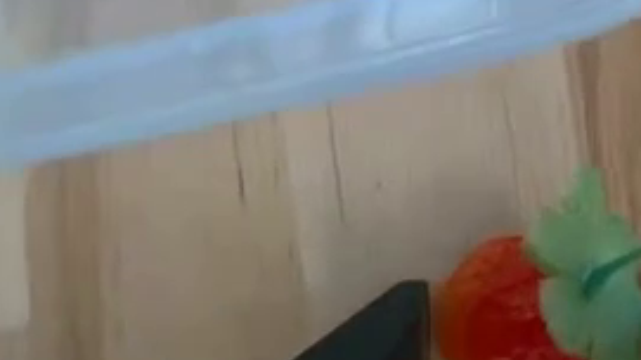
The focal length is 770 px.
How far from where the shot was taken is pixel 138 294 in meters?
0.119

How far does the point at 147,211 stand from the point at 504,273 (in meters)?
0.054

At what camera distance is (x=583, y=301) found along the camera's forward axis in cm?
9.4

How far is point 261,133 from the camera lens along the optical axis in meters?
0.116

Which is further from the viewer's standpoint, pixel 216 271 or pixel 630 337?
pixel 216 271

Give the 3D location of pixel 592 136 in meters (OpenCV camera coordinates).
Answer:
(0.037, -0.006, 0.100)

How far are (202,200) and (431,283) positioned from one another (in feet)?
0.118

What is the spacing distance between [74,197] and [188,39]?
0.095 ft

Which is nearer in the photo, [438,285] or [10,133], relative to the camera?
[438,285]

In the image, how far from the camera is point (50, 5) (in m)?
0.128

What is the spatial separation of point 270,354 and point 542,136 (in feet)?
0.162

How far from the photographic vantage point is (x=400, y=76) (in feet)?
0.362

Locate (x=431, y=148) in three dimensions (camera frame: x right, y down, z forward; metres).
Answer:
(0.016, -0.005, 0.108)

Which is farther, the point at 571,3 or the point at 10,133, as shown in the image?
the point at 10,133

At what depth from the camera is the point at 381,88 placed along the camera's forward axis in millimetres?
111

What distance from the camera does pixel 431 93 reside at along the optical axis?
0.109 m

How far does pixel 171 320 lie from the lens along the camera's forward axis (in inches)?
4.62

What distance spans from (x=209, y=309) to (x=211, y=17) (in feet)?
0.141

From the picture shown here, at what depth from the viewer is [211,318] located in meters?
0.115

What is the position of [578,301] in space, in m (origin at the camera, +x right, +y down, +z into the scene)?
(0.033, 0.016, 0.094)
